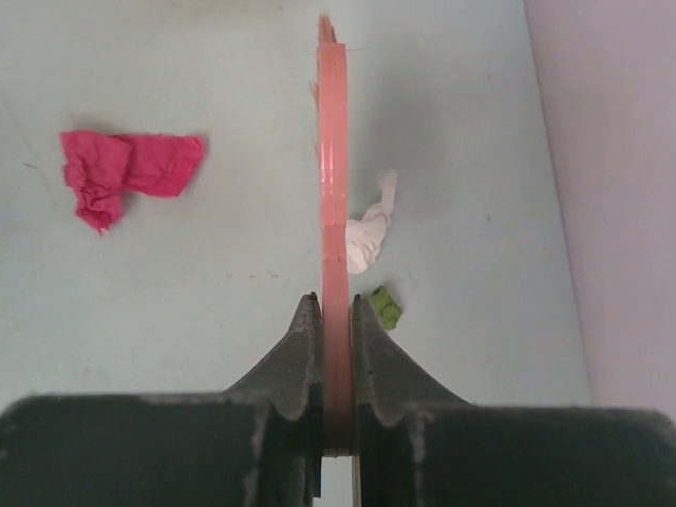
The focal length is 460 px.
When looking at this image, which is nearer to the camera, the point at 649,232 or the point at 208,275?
the point at 208,275

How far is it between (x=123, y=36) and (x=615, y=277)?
1.388 feet

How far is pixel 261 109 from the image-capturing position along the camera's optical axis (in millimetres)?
303

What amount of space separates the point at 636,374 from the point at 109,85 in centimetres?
48.6

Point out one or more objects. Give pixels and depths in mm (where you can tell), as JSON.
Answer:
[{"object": "olive green scrap", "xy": [383, 306]}, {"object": "pink brush", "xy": [333, 190]}, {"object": "white scrap", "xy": [371, 228], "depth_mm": 334}]

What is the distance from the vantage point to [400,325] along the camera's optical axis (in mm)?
366

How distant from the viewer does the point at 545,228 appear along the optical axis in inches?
16.56

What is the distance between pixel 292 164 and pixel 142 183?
97 mm

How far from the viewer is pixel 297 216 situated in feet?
1.052

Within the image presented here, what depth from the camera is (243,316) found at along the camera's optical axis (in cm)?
31.2

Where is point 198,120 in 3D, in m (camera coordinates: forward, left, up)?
(0.288, 0.088, 0.084)

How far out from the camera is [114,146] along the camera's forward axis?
263 millimetres

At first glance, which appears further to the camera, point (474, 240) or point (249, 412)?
point (474, 240)

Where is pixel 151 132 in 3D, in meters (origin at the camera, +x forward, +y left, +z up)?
(0.278, 0.113, 0.073)

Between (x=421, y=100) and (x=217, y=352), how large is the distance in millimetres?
240

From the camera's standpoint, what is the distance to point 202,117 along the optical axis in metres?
0.288

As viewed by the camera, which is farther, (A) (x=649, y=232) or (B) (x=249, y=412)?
(A) (x=649, y=232)

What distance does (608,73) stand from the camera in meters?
0.342
